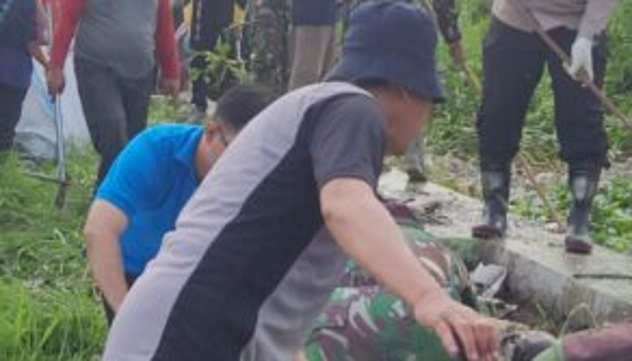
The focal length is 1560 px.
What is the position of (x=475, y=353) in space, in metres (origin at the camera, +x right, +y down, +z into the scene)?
(0.24, 0.26, 2.37)

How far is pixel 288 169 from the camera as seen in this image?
282cm

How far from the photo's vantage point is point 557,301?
5962 mm

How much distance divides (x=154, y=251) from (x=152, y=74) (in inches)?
165

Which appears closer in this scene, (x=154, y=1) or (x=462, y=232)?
(x=462, y=232)

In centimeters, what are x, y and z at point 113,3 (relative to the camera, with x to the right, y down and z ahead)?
(-101, -89, 797)

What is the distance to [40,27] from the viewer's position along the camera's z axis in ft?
30.9

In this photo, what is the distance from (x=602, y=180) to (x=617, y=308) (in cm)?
427

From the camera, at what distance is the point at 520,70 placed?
6.31 m

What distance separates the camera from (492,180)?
6.51 meters

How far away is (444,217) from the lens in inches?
287

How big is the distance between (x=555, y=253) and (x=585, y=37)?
34.9 inches

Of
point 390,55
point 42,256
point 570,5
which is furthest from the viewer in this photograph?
point 42,256

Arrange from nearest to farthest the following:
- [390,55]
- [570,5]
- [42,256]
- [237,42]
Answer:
[390,55] < [570,5] < [42,256] < [237,42]

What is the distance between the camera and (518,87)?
6345 mm

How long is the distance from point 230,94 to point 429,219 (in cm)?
339

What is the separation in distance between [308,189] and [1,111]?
7.07 meters

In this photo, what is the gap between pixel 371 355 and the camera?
184 inches

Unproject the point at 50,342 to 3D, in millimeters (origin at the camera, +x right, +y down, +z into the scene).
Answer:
(-978, 601, 5941)

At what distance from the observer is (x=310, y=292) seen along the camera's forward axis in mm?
3021

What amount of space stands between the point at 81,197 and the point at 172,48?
3.92 ft

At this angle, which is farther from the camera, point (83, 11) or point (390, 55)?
point (83, 11)

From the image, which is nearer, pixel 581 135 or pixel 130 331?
pixel 130 331
